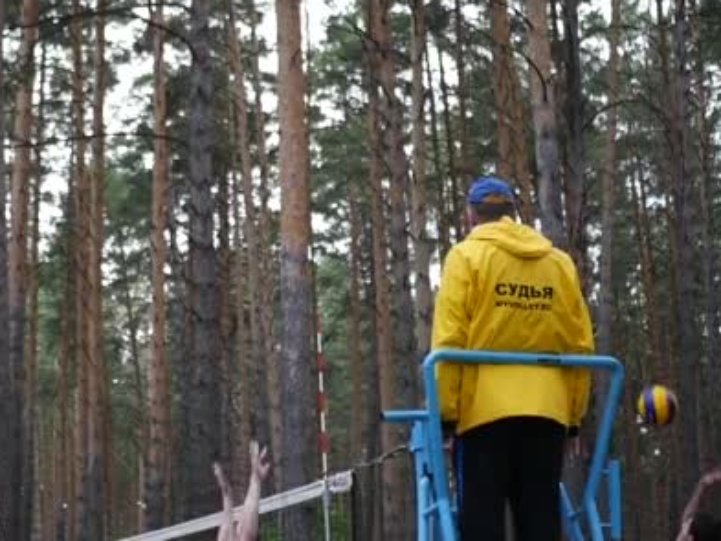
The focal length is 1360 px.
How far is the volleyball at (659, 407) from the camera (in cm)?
580.7
